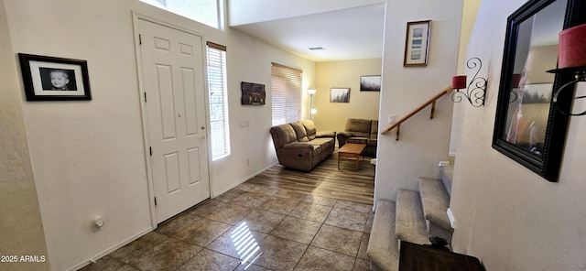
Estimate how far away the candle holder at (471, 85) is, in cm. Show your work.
Endpoints: (475, 57), (475, 107)
True span ≈ 34.2 cm
Span in the image = 107 − 57 = 50 px
Focal length ≈ 240 px
Depth = focal length × true span ÷ span in the image = 240 × 34.2 ÷ 50 = 164.2 cm
